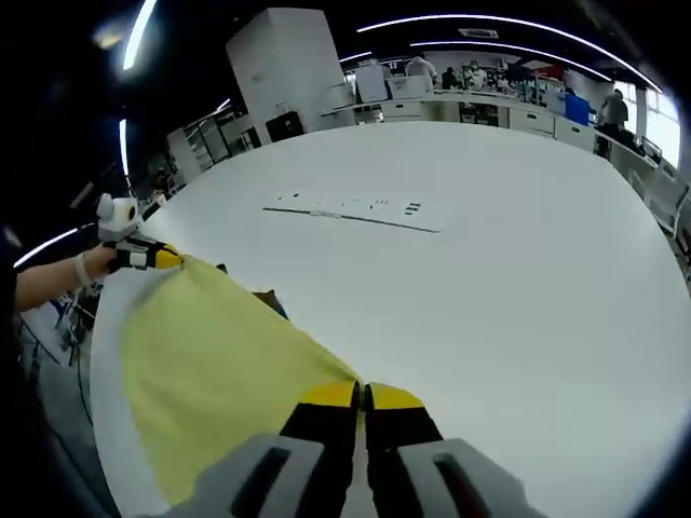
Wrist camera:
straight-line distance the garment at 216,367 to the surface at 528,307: 0.25 m
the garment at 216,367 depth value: 0.15 m
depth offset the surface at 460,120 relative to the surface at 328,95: 1.40 m
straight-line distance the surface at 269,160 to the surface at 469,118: 4.27 m
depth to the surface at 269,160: 0.67 m
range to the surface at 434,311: 0.16 m
